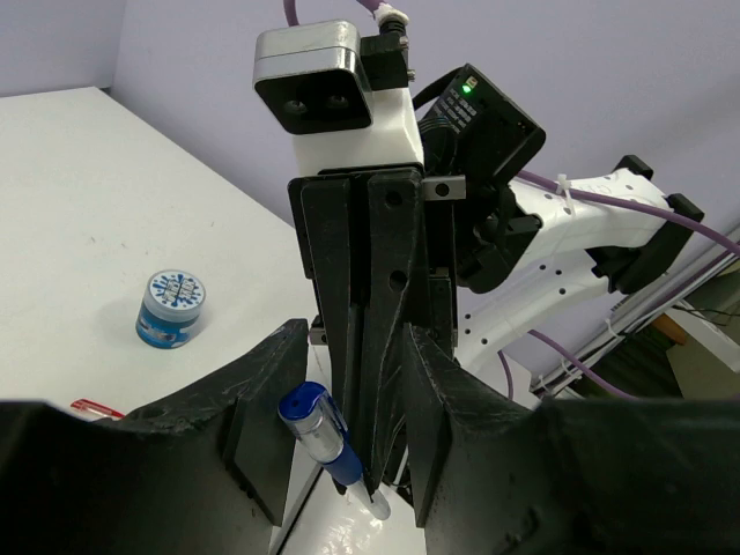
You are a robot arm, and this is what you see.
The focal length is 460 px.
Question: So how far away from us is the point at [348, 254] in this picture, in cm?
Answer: 19.3 cm or so.

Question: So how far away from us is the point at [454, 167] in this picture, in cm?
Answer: 25.8 cm or so.

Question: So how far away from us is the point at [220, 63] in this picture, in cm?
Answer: 77.2 cm or so.

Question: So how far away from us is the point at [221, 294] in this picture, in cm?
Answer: 62.9 cm or so.

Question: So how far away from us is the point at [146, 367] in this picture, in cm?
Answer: 50.1 cm or so.

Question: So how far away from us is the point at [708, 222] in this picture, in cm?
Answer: 63.6 cm or so.

